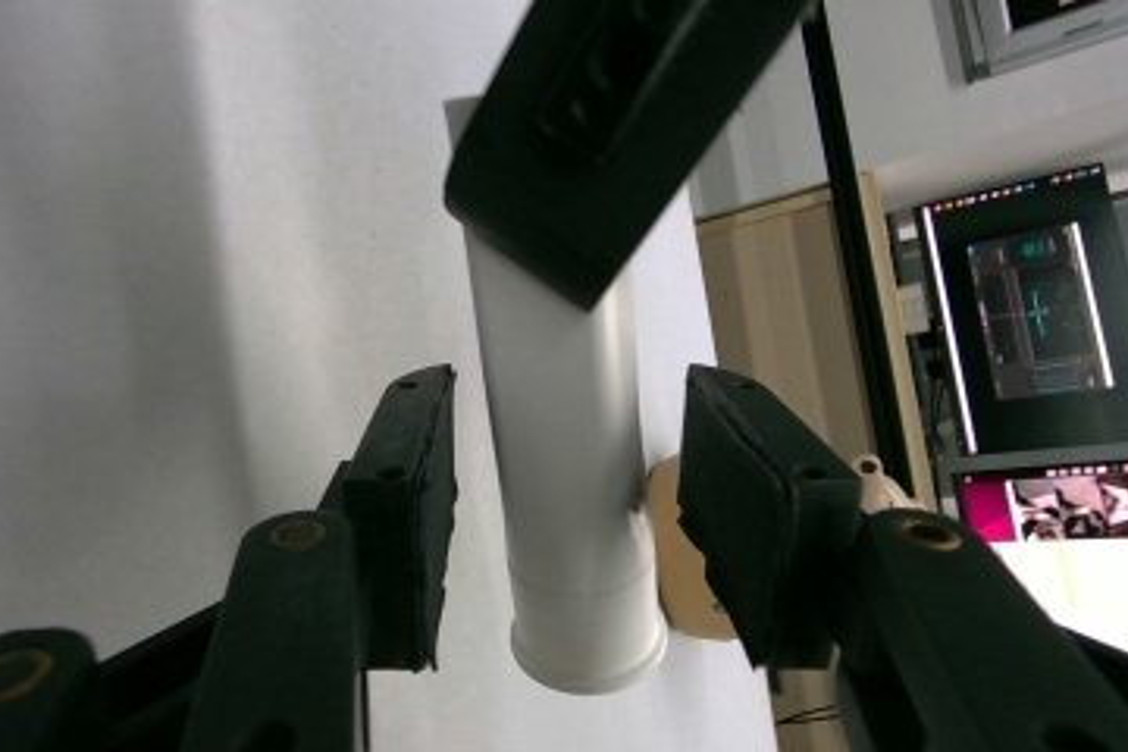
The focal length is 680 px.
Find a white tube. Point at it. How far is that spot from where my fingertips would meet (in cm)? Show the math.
Where the fingertips would meet: pixel (566, 415), depth ≈ 11.2 cm
White tube: pixel (556, 349), depth ≈ 8.7 cm
Forward = object depth - fingertip depth = 8.7 - 11.2 = -2.5 cm
Right of the fingertips ≈ -0.3 cm
Down from the fingertips ≈ -1.0 cm
Distance = √(forward² + right² + down²) = √((-2.5)² + (-0.3)² + (-1.0)²) = 2.7 cm
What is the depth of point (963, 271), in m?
1.588
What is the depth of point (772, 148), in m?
1.392
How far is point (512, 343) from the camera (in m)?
0.089
